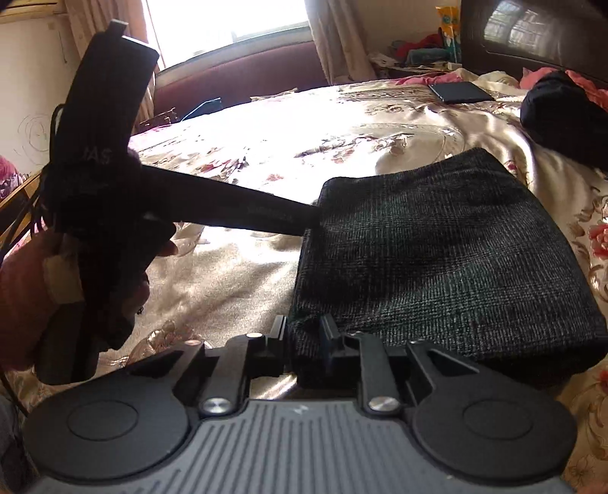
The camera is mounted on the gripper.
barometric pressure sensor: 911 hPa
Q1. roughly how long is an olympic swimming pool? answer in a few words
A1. 50 metres

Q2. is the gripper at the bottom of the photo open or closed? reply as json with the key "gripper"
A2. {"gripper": "closed"}

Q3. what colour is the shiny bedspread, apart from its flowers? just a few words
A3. pale gold or cream

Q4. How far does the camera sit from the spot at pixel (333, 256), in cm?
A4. Maybe 19.7cm.

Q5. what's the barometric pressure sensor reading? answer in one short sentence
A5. the barometric pressure sensor reads 911 hPa.

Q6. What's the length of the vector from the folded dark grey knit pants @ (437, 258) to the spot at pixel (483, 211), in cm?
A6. Approximately 7.6cm.

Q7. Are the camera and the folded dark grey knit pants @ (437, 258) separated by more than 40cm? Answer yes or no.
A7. no

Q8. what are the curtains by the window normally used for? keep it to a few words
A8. blocking light and giving privacy

